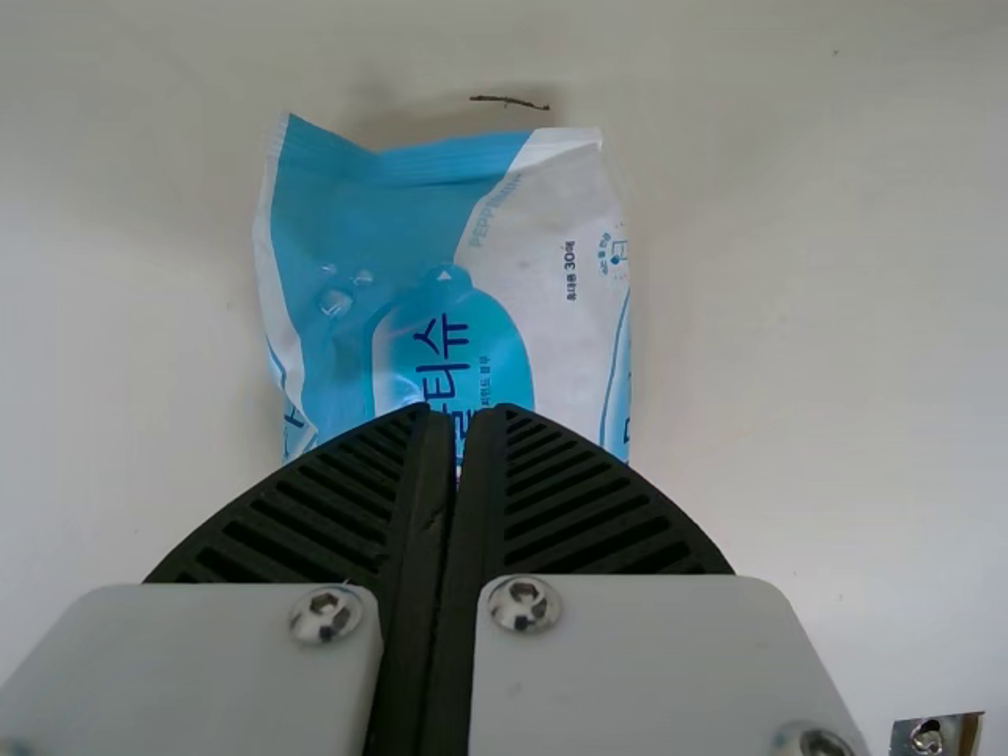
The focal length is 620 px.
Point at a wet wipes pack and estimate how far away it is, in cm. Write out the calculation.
Position in the image: (449, 274)
Endpoints: (259, 288), (627, 286)
Apparent size = √((627 - 259)² + (288 - 286)²) = 368 px
Physical size ≈ 9.0 cm
Depth = focal length · physical size / apparent size = 620 · 9.0 / 368 = 15.2 cm
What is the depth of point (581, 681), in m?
0.058
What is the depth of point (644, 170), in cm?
17.8
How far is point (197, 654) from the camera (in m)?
0.061
